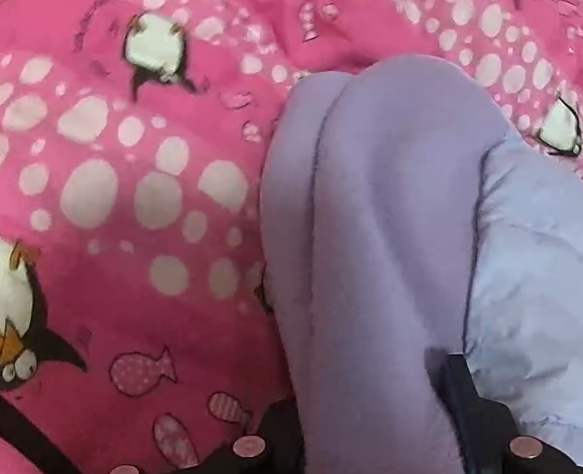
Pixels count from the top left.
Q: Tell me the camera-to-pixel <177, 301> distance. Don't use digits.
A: thirteen centimetres
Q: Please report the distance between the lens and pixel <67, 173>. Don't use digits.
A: thirteen centimetres
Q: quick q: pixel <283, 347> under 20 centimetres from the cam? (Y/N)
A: Y
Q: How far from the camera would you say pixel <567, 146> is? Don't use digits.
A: twenty-eight centimetres
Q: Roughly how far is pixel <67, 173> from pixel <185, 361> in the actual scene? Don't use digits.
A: seven centimetres
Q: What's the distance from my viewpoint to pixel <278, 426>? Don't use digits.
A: nine centimetres
